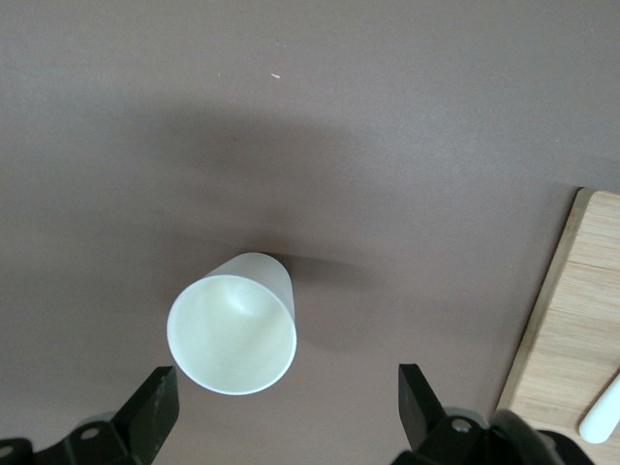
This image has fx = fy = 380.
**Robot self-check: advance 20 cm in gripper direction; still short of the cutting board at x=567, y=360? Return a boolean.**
False

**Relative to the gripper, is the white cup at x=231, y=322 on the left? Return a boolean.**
True

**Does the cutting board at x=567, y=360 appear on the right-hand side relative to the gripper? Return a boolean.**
True

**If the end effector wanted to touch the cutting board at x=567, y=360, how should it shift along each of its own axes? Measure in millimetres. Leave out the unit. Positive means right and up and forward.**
(204, -49, 109)

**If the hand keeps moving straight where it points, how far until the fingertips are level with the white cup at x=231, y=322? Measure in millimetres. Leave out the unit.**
114

